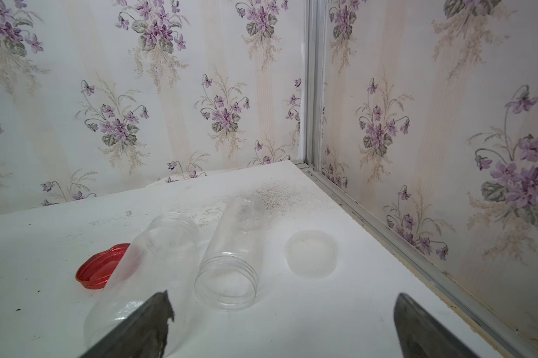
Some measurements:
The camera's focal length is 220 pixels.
How far is the red lid beyond where the jaws currently end, along the gripper axis? Looks like 12.7 centimetres.
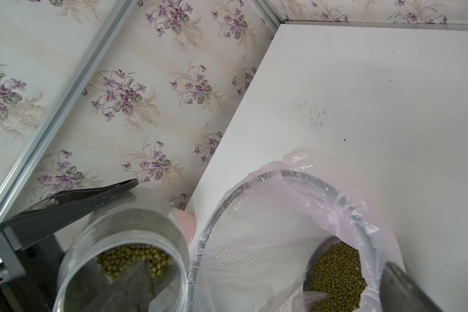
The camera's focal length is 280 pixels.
How far is the jar beyond where the jaws currently end, along the gripper axis? Looks like 6.6 centimetres.
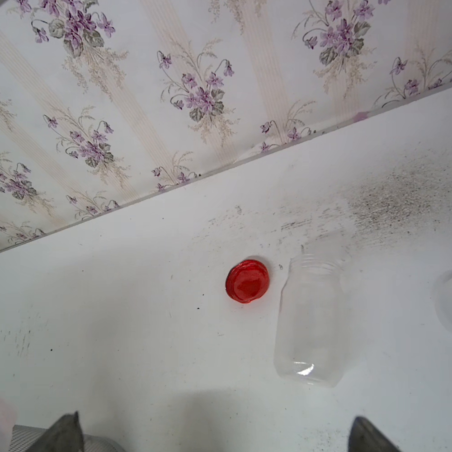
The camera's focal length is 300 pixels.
How far is the jar at [308, 359] beyond where the jaws currently end, along the gripper axis? Looks like 21.5 centimetres.
